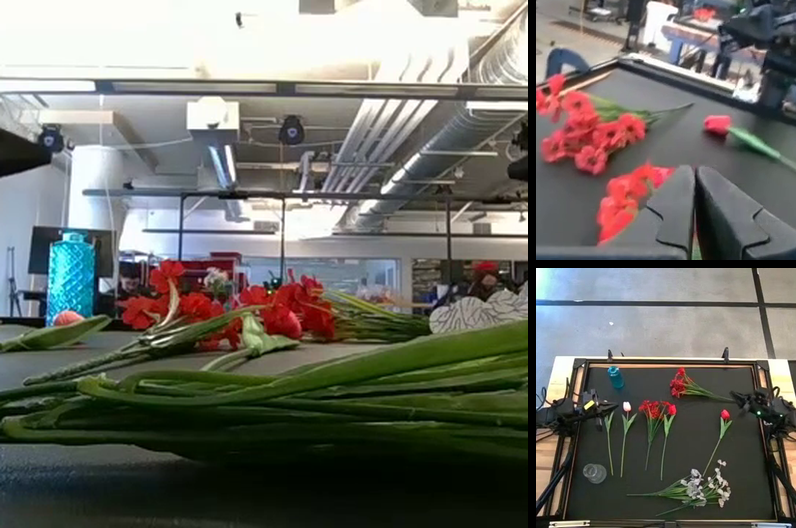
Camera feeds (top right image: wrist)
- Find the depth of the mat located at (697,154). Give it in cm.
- 49.2 cm
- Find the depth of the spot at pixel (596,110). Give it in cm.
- 43.9 cm
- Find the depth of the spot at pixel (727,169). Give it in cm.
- 47.4 cm
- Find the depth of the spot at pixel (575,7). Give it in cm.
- 535.3 cm
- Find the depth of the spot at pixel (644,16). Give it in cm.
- 438.2 cm
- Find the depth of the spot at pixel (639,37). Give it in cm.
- 443.1 cm
